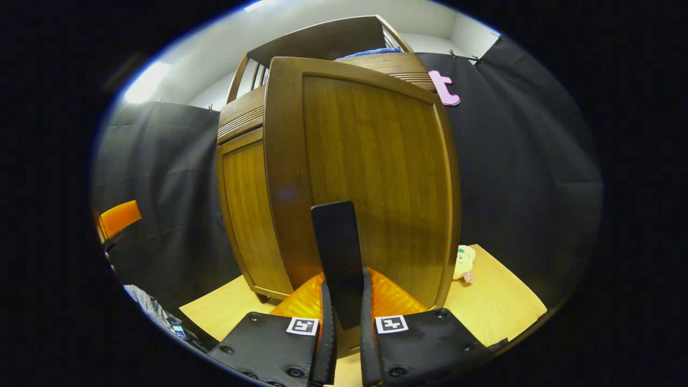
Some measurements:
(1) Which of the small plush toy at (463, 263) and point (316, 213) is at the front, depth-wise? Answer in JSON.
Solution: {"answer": "point (316, 213)"}
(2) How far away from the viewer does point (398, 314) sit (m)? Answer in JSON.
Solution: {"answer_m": 0.07}
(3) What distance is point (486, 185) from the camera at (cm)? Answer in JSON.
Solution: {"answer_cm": 66}
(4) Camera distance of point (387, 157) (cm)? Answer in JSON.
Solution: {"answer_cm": 18}
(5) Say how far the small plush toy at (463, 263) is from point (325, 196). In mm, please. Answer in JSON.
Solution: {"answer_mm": 615}
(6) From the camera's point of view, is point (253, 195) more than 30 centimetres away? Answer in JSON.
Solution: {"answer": true}
